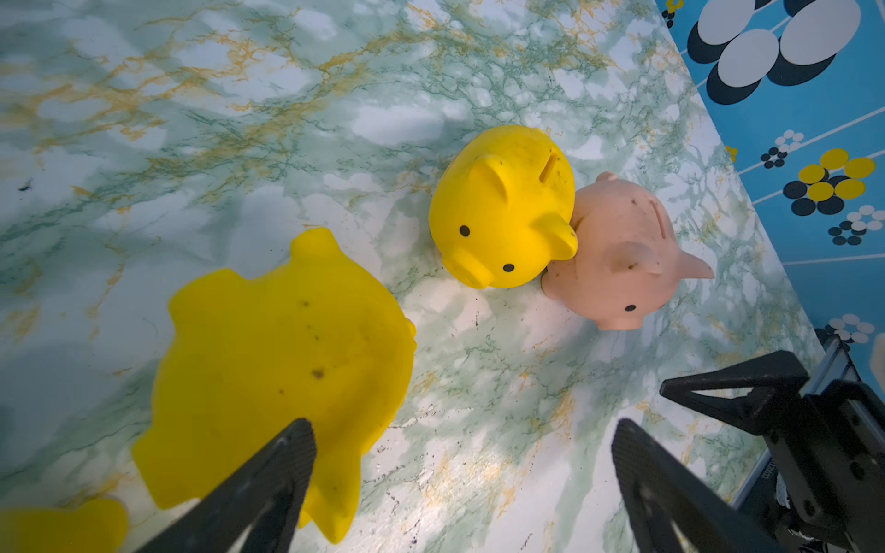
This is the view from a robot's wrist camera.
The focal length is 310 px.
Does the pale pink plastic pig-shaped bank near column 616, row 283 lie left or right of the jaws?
right
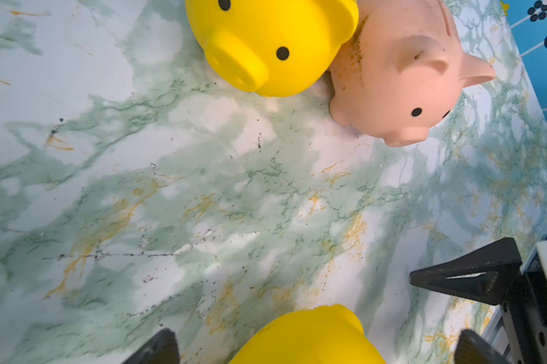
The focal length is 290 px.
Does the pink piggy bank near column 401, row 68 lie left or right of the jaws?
right
